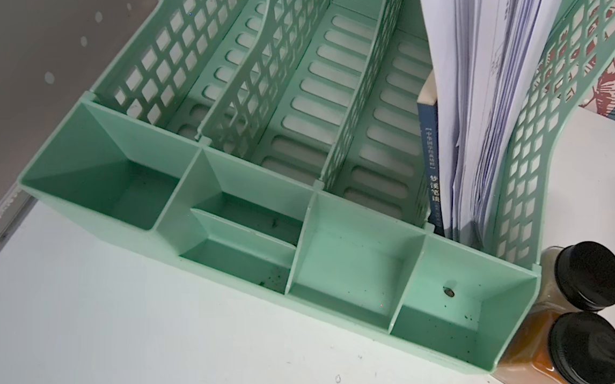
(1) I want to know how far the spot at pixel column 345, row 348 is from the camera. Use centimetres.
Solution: Estimated at 28.6 cm.
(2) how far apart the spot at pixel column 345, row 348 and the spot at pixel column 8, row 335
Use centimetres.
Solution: About 24.2 cm.
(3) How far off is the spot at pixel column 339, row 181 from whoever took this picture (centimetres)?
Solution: I'd say 34.4 cm.
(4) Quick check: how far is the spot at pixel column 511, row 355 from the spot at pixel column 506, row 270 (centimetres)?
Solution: 6.1 cm or so.
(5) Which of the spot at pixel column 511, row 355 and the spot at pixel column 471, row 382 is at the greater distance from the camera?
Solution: The spot at pixel column 471, row 382 is farther.
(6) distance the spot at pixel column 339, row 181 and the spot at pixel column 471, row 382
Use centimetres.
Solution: About 20.2 cm.
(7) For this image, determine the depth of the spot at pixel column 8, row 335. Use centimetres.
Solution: Maybe 30.2 cm.
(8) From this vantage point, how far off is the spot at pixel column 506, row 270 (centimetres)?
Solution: It's about 22.7 cm away.
